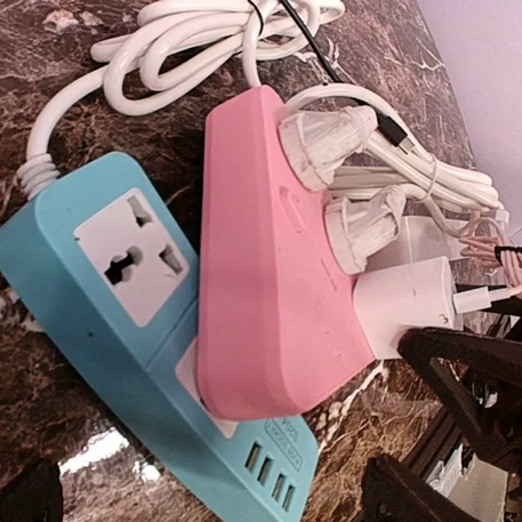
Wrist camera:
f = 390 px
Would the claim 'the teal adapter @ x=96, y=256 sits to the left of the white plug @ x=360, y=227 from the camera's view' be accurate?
Yes.

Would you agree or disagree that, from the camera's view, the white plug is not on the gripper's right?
Disagree.

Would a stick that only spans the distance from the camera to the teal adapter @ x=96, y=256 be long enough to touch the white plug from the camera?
No.

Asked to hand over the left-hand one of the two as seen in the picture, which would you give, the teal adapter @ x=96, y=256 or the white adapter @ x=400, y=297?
The teal adapter.

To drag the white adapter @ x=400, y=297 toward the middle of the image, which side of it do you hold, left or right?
Left.

